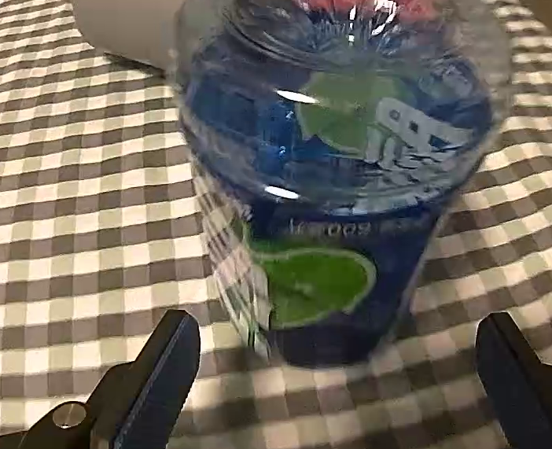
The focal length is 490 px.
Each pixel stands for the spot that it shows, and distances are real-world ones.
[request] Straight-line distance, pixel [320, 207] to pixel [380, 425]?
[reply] I get 92 millimetres.
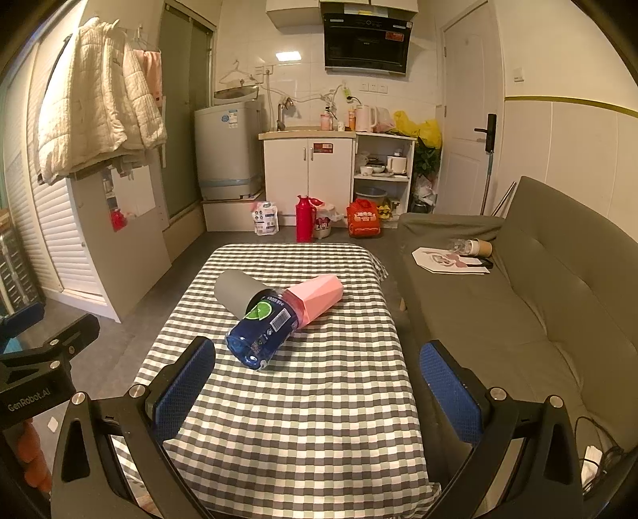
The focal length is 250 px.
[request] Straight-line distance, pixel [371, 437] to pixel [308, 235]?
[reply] I get 1584 millimetres.
